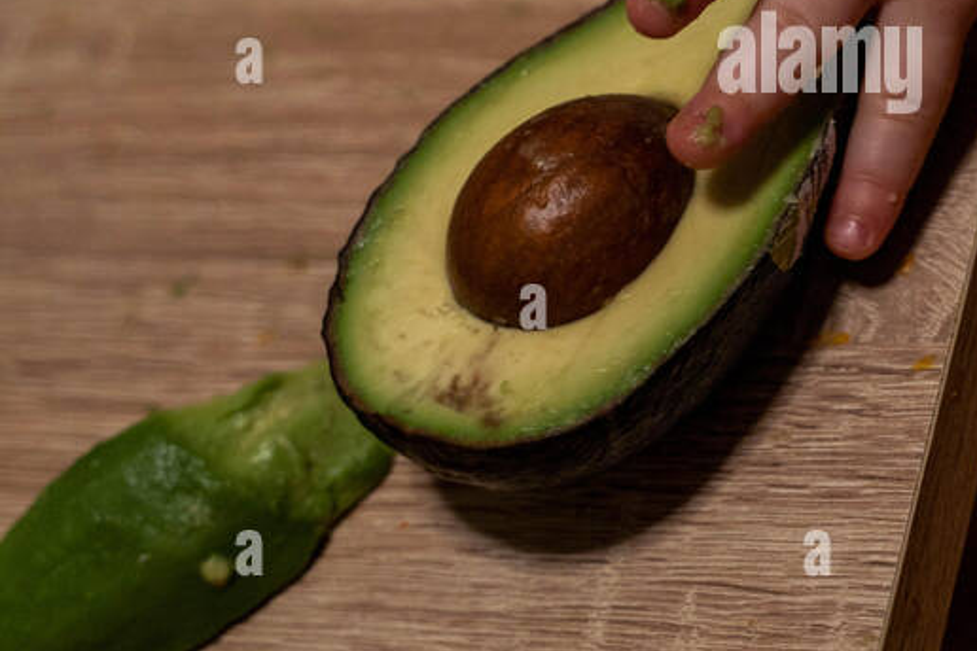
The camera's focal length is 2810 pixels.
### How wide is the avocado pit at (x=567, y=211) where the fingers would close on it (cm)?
2.8 cm

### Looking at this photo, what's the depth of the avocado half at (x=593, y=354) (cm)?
40.9 cm

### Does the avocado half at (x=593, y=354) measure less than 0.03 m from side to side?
no

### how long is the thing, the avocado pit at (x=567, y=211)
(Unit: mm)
43 mm

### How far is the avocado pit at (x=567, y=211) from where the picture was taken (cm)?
41.2 cm

